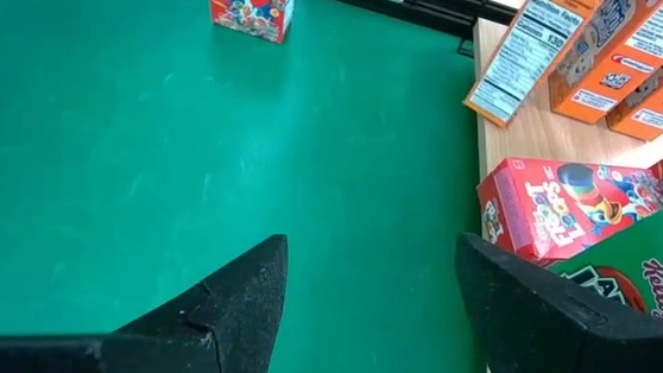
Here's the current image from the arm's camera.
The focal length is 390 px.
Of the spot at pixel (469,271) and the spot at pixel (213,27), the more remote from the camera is the spot at pixel (213,27).
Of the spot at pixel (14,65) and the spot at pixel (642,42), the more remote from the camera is the spot at pixel (14,65).
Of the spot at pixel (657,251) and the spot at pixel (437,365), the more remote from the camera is the spot at pixel (437,365).
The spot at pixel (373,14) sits 45.0 cm from the camera.
